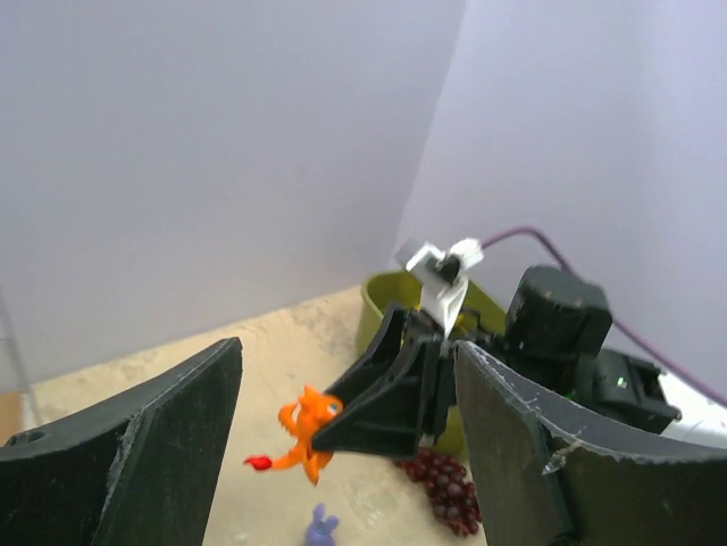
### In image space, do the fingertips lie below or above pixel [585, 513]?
above

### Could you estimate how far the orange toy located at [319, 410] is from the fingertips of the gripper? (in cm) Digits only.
22

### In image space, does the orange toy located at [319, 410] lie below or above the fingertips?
below

